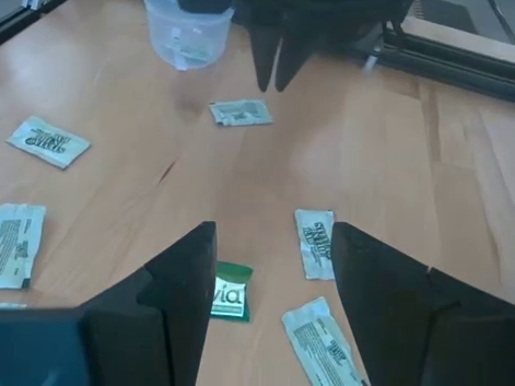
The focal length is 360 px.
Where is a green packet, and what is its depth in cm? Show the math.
Pixel: (230, 307)
Opposite edges: (230, 320), (236, 264)
Apparent size = sqrt((236 - 230)^2 + (320 - 264)^2) = 56 px
True size ≈ 3.6 cm
Depth = focal length * true size / apparent size = 360 * 3.6 / 56 = 23.1 cm
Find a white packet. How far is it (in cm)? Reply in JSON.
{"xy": [6, 266], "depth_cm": 22.8}
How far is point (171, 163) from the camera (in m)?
0.307
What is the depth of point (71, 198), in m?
0.270
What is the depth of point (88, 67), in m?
0.377
